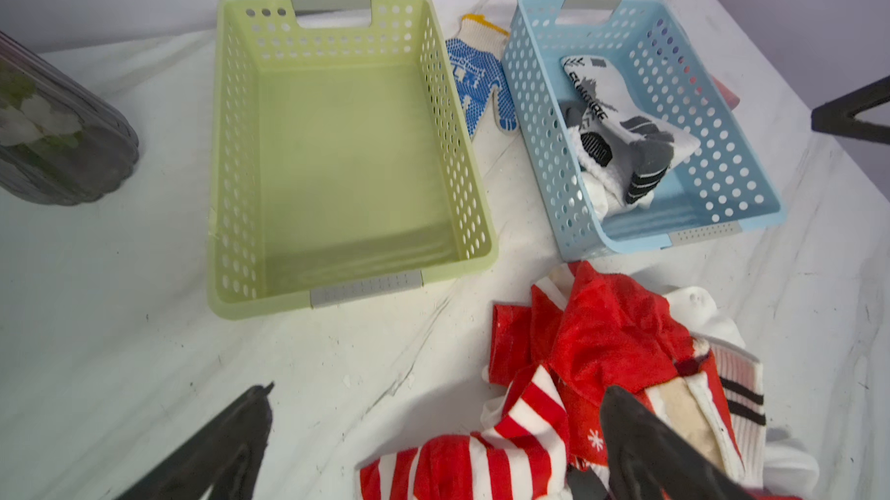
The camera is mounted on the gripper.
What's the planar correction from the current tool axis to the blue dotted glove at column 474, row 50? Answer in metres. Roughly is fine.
Right: 0.05 m / up: 0.08 m
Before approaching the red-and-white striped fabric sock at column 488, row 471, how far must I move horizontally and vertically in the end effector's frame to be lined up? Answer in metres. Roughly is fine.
Right: 0.03 m / down: 0.16 m
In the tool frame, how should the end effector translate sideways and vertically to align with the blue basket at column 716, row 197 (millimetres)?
Right: 319 mm / down: 63 mm
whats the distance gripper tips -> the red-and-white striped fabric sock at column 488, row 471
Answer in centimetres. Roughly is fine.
17 cm
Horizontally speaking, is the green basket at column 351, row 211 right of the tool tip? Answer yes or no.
No
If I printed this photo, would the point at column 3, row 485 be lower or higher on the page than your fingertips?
Lower
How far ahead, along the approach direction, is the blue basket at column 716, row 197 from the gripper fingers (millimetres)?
286 mm
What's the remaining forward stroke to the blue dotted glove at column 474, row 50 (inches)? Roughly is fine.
17 in
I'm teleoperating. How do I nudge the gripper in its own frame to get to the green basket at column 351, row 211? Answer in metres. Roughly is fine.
Left: 0.09 m / down: 0.06 m / forward: 0.24 m
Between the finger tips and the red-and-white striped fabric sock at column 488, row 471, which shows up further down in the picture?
The red-and-white striped fabric sock at column 488, row 471
